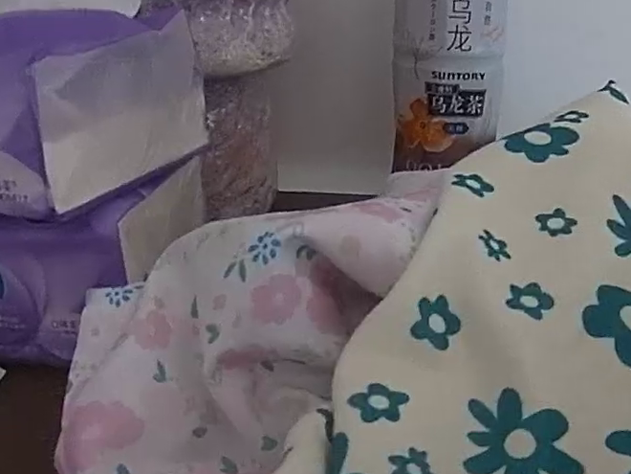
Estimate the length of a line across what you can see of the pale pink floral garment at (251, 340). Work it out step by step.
True span ≈ 12.3 cm
Edges: (56, 456), (417, 243)
Span in the image = √((417 - 56)² + (456 - 243)²) = 419 px
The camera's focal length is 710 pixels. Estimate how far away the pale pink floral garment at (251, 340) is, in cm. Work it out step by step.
Distance = focal length × true span / span in the image = 710 × 12.3 / 419 = 20.8 cm
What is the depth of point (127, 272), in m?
0.25
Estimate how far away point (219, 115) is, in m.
0.37
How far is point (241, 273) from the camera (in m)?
0.20
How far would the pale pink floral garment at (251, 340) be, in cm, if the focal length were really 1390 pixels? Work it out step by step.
Distance = focal length × true span / span in the image = 1390 × 12.3 / 419 = 40.8 cm
